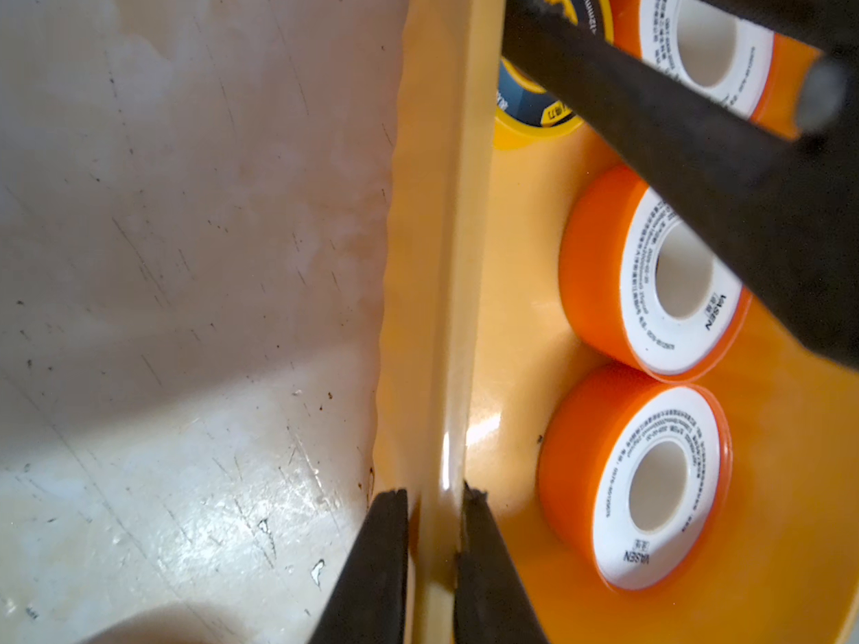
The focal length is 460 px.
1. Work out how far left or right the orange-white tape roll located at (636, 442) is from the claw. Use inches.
2.8 inches right
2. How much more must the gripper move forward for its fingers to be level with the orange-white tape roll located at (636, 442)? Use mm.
48 millimeters
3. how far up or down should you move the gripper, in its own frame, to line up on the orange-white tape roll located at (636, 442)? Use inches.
1.2 inches down
